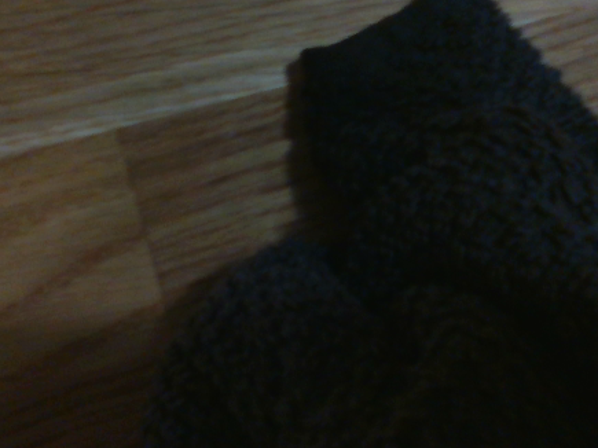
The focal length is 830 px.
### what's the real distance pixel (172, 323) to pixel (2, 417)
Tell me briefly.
The estimated distance from pixel (2, 417) to pixel (172, 323) is 38 mm.

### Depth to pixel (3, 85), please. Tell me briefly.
Relative to the camera, pixel (3, 85) sits at a depth of 171 mm.

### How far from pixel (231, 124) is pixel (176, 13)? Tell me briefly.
The 3D distance between pixel (176, 13) and pixel (231, 124) comes to 27 mm.

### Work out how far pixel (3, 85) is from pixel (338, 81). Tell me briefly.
A straight line from pixel (3, 85) to pixel (338, 81) would be 70 mm long.

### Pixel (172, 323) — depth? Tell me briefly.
The distance between the lens and pixel (172, 323) is 168 mm.

